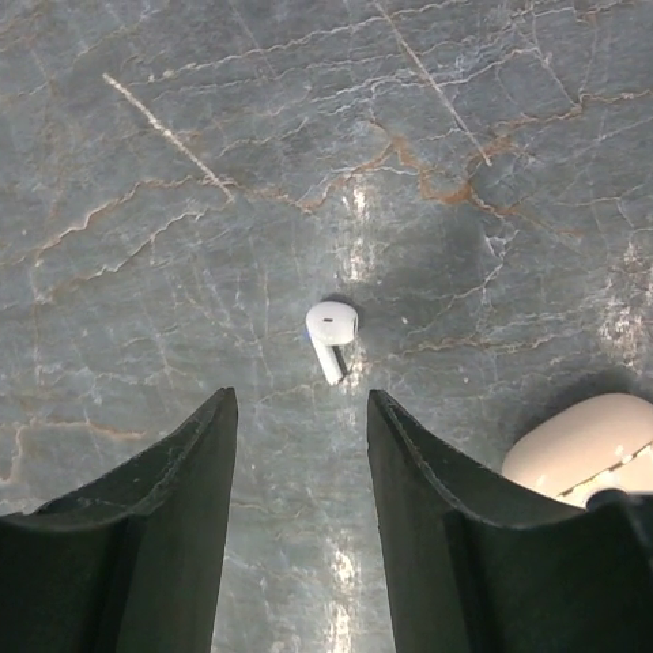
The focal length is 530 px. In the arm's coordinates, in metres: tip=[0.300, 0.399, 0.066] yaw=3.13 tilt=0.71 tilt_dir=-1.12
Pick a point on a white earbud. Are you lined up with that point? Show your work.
White earbud: pixel (331, 320)
Where the gripper would land, going straight down: (352, 352)
Gap right in the image: about -0.005 m
Gap up in the image: about 0.014 m
Image right, in the arm's axes = (cos(yaw), sin(yaw)) = (cos(3.13), sin(3.13)) = (-1.000, 0.012)
Image up, in the arm's axes = (-sin(yaw), cos(yaw)) = (-0.012, -1.000)
Move = gap right * image right + gap up * image up = -0.005 * (-1.000, 0.012) + 0.014 * (-0.012, -1.000) = (0.005, -0.014) m
Target = tip + move = (0.300, 0.399) + (0.005, -0.014) = (0.305, 0.385) m
Distance to move = sqrt(0.005^2 + (-0.014)^2) = 0.015 m
Lined up (within 0.02 m)? 0.015 < 0.02, so yes
